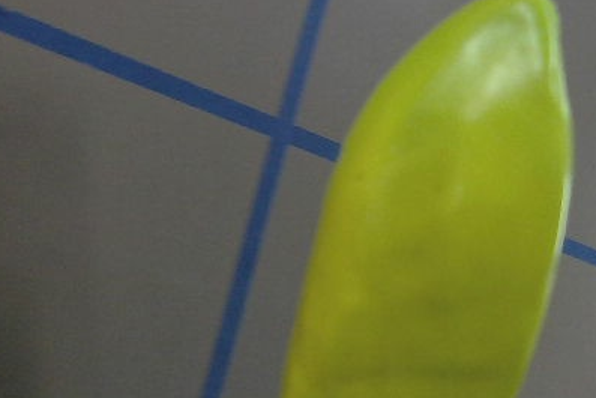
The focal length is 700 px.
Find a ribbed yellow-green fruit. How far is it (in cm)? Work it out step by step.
Pixel: (430, 281)
Opposite edges: (323, 213), (554, 267)
Apparent size = sqrt((554 - 323)^2 + (267 - 213)^2) = 237 px
True size ≈ 4.0 cm
Distance = focal length * true size / apparent size = 700 * 4.0 / 237 = 11.8 cm
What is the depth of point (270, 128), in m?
0.343
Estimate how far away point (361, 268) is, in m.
0.112
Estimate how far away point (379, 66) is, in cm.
37.4
